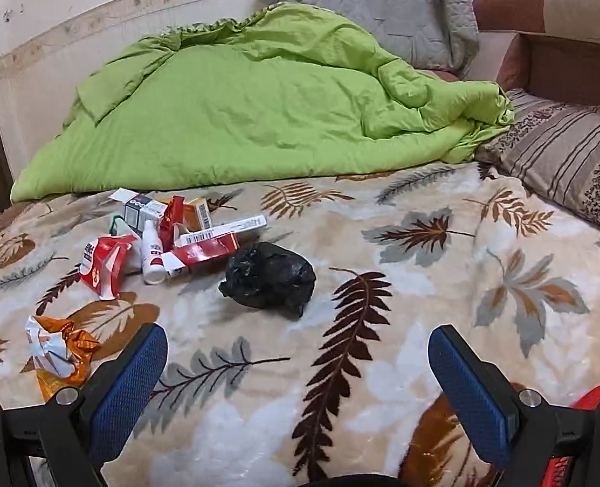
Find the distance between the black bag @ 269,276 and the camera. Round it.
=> Looks like 11 in.
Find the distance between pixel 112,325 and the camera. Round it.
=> Looks like 12 in.
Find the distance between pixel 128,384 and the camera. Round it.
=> Looks like 3 in.
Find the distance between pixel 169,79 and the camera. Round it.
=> Looks like 27 in.
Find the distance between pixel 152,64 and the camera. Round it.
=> Looks like 27 in.
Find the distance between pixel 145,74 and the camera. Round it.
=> Looks like 27 in.
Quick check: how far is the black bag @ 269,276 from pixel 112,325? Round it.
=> I'd say 7 in.
